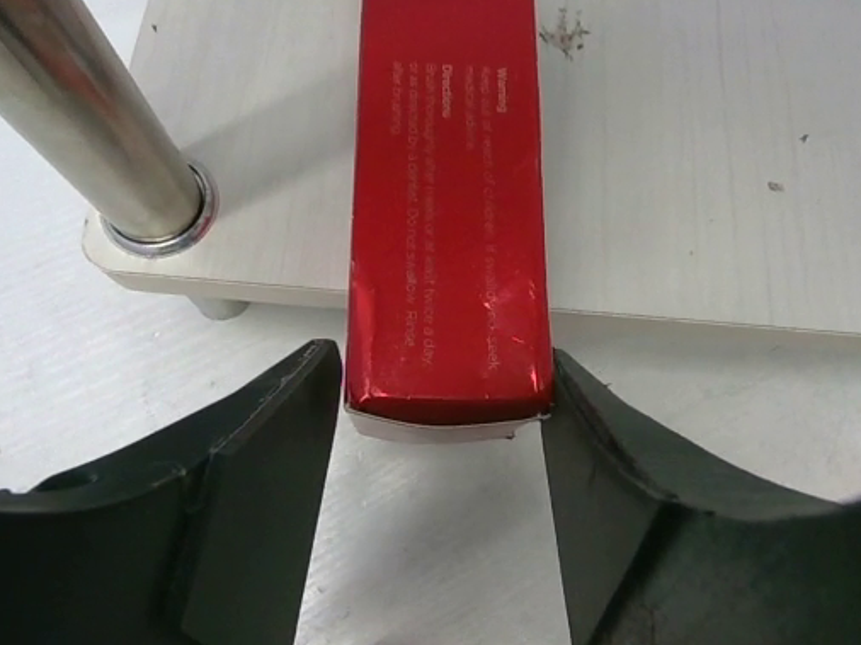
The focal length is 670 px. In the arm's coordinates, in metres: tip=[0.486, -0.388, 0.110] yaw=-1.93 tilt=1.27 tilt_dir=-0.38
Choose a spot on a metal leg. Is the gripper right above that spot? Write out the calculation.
Metal leg: at (55, 57)
Going straight down, the gripper lands at: (436, 362)
Offset right in the image ≈ -0.069 m
Offset up in the image ≈ 0.039 m
Image right, in the arm's axes = (cos(yaw), sin(yaw)) = (cos(-1.93), sin(-1.93)) = (-0.352, -0.936)
Image up, in the arm's axes = (-sin(yaw), cos(yaw)) = (0.936, -0.352)
Move = offset right × image right + offset up × image up = -0.069 × (-0.352, -0.936) + 0.039 × (0.936, -0.352) = (0.061, 0.051) m
Target = tip + move = (0.486, -0.388) + (0.061, 0.051) = (0.547, -0.337) m
Length of the move = √(0.061² + 0.051²) = 0.080 m
Lined up (within 0.02 m)? 0.080 ≥ 0.02, so no
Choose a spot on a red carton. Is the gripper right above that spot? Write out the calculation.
Red carton: at (448, 126)
Going straight down, the gripper lands at: (436, 362)
Offset right in the image ≈ 0.001 m
Offset up in the image ≈ 0.044 m
Image right, in the arm's axes = (cos(yaw), sin(yaw)) = (cos(-1.93), sin(-1.93)) = (-0.352, -0.936)
Image up, in the arm's axes = (-sin(yaw), cos(yaw)) = (0.936, -0.352)
Move = offset right × image right + offset up × image up = 0.001 × (-0.352, -0.936) + 0.044 × (0.936, -0.352) = (0.041, -0.016) m
Target = tip + move = (0.486, -0.388) + (0.041, -0.016) = (0.527, -0.404) m
Length of the move = √(0.041² + (-0.016)²) = 0.044 m
Lined up (within 0.02 m)? 0.044 ≥ 0.02, so no
